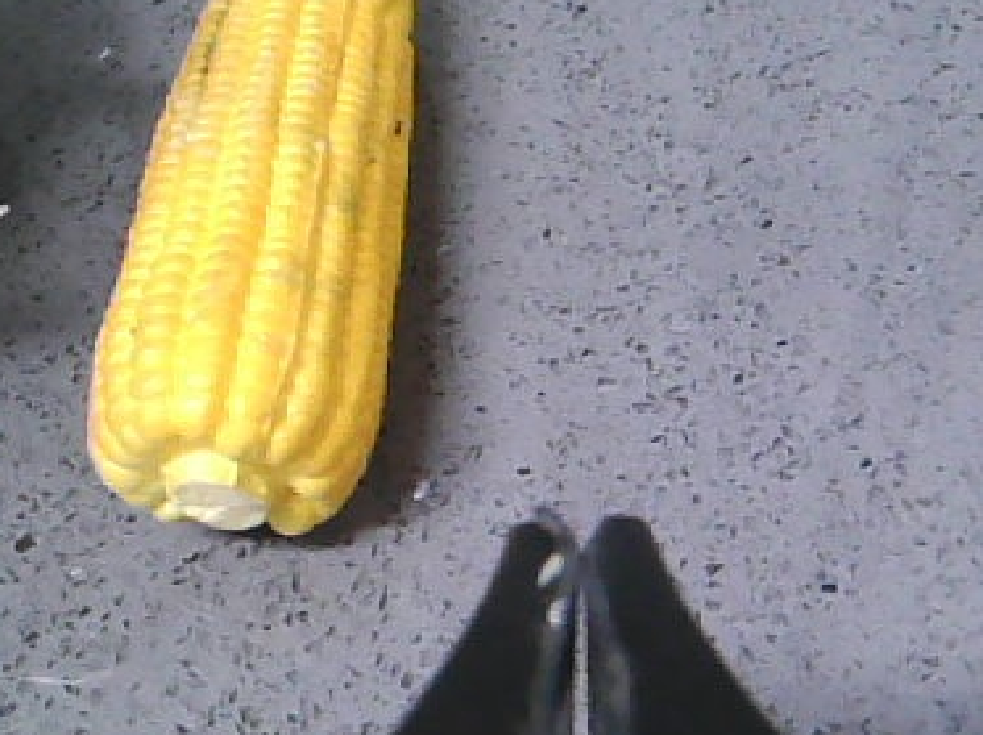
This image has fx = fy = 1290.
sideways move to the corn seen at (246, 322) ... Left by 0.055 meters
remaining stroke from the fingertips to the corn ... 0.101 meters
